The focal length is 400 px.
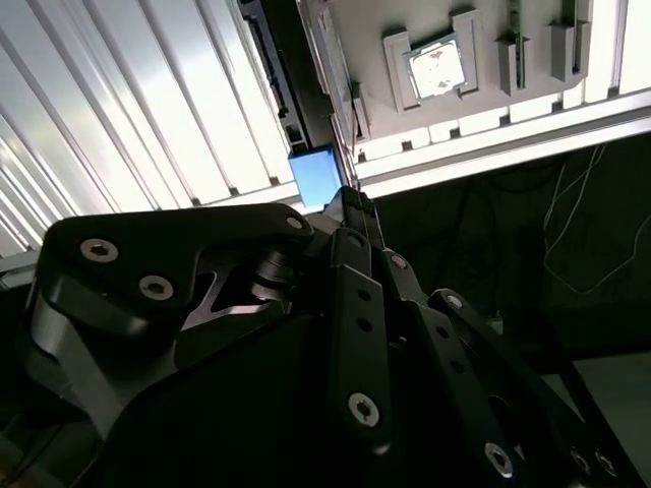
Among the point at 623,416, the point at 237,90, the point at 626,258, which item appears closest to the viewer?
the point at 237,90

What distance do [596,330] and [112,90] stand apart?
72.42 inches

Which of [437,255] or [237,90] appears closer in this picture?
[237,90]

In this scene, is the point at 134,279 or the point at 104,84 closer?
the point at 134,279

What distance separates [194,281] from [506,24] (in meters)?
0.295

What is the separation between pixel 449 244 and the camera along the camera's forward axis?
1.371 m

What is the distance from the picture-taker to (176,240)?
85mm

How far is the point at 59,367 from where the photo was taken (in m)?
0.078

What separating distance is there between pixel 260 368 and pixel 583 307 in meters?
1.770

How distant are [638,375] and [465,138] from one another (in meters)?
1.774

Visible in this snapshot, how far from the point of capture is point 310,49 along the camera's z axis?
0.158 metres

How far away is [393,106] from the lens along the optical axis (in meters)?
0.312

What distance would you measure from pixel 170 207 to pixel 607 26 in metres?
0.382

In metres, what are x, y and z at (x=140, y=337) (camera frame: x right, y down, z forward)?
(-0.032, 0.017, 0.069)

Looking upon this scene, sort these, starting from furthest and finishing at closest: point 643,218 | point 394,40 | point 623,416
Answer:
1. point 623,416
2. point 643,218
3. point 394,40

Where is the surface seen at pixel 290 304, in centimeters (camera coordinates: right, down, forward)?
(-1.0, 1.8, 11.6)

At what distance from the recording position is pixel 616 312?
1.526 metres

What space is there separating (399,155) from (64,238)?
303 mm

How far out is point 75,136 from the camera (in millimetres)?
346

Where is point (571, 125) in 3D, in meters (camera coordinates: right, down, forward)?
(0.202, -0.095, 0.325)

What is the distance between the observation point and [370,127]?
323mm

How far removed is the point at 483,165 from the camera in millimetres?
343
